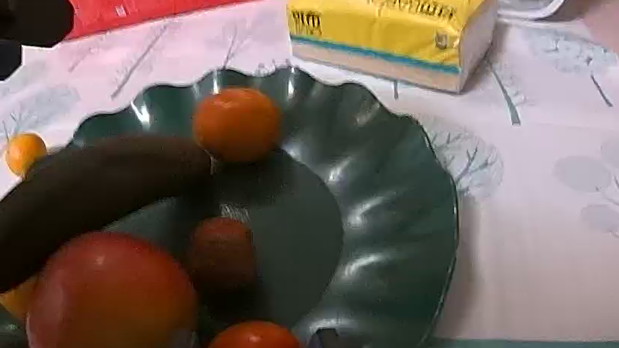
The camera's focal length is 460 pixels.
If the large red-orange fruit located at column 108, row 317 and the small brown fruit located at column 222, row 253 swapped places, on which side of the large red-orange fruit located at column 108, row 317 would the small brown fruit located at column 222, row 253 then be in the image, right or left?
Left.
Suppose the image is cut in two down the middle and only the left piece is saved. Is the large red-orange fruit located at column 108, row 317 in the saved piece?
Yes.
